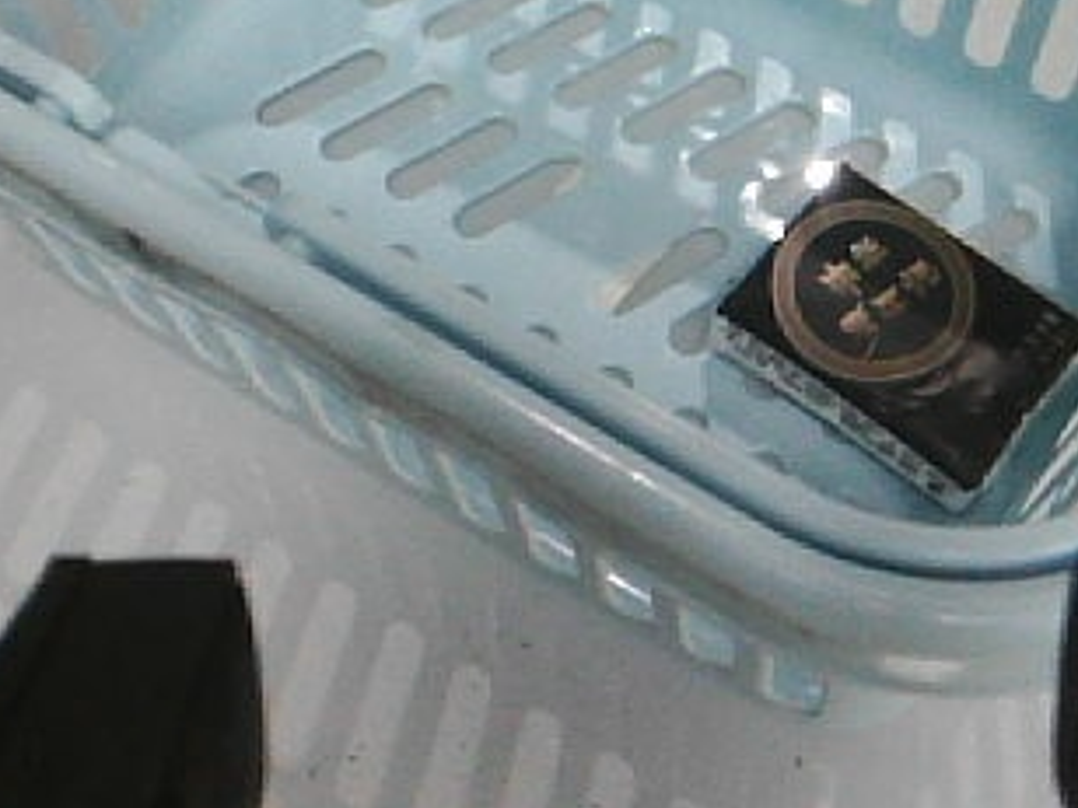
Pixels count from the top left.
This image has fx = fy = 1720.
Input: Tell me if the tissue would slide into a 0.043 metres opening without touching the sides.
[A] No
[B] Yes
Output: A
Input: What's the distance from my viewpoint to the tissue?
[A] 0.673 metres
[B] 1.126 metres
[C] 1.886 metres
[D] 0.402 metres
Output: D
